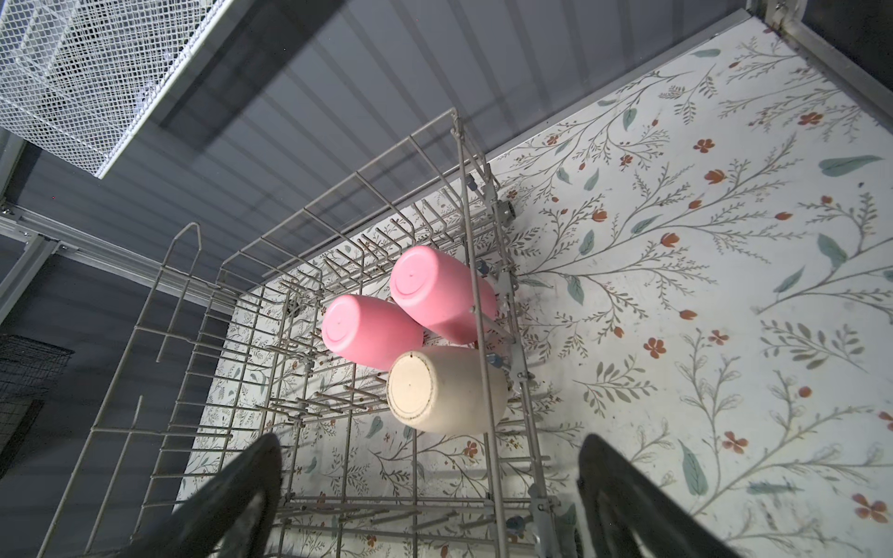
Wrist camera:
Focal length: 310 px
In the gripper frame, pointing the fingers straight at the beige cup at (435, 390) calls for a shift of 0.2 in right and 3.5 in down.
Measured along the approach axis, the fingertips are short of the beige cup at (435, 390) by 4.2 in.
